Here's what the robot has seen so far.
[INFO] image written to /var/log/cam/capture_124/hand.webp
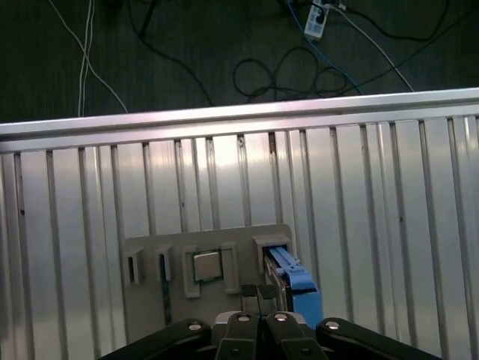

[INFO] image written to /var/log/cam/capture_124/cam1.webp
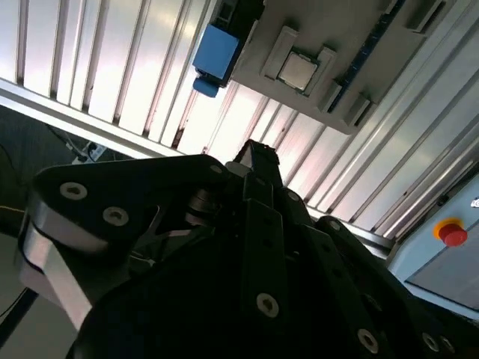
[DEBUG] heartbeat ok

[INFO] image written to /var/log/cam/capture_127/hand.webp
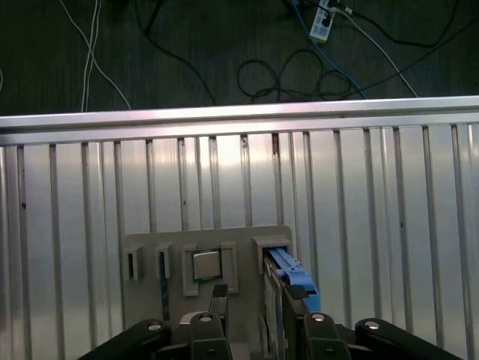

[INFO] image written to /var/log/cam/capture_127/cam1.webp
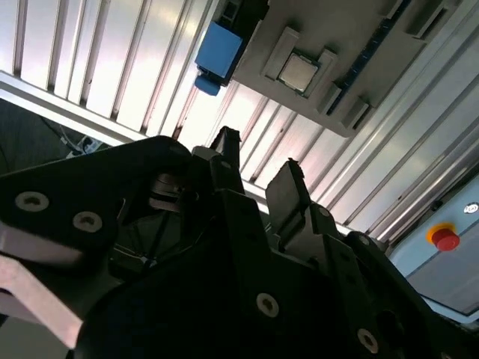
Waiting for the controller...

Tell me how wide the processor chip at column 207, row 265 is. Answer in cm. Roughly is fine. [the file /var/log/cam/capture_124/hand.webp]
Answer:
3cm
